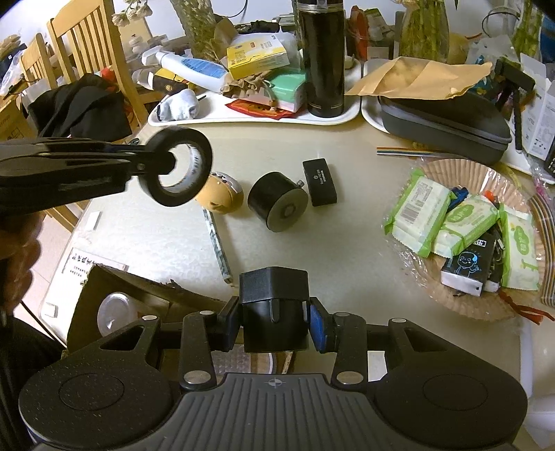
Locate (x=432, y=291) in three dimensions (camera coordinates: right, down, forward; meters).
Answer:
(0.164, 0.052, 0.231)

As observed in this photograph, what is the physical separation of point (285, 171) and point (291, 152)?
39mm

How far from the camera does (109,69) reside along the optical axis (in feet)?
1.794

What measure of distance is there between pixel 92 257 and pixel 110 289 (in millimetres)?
128

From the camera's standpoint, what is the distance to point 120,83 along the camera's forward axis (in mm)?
586

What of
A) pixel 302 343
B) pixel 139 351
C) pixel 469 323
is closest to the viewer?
pixel 139 351

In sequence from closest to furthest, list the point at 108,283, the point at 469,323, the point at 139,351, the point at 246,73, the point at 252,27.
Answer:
the point at 139,351, the point at 469,323, the point at 108,283, the point at 246,73, the point at 252,27

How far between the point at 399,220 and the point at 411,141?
0.483ft

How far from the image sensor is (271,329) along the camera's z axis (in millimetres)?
122

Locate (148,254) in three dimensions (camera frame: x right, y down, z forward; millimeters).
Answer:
(-170, 18, 325)

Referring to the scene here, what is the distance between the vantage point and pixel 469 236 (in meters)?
0.212

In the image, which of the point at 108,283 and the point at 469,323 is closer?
the point at 469,323

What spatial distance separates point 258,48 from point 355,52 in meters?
0.433

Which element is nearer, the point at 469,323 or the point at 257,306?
the point at 257,306

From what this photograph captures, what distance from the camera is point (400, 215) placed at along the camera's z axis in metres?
0.250

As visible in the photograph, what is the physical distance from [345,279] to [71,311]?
395mm

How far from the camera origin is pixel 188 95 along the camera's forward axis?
430mm

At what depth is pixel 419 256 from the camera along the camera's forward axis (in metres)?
0.243

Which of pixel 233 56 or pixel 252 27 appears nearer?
pixel 233 56

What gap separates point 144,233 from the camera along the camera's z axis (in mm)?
343

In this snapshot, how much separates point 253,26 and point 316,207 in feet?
2.319

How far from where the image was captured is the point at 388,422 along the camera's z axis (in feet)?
0.129

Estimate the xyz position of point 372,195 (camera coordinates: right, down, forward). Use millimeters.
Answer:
(124, -57, 312)
